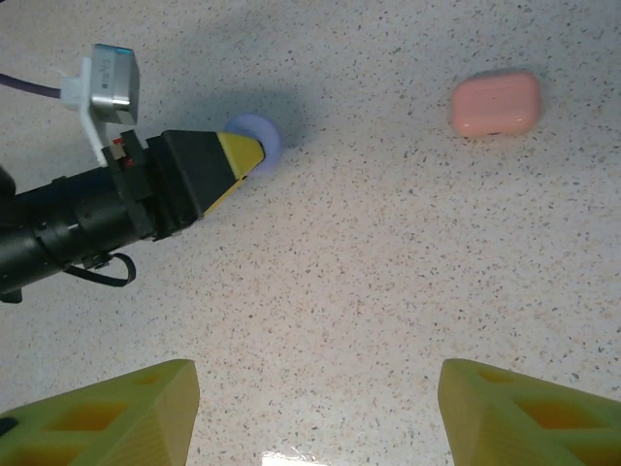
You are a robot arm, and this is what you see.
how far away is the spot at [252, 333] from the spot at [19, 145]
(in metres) 0.48m
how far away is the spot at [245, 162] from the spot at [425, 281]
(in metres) 0.16m
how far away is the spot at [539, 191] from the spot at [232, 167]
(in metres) 0.22m
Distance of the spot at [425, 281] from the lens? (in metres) 0.29m
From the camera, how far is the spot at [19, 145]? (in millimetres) 551mm
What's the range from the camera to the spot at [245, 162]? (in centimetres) 27cm
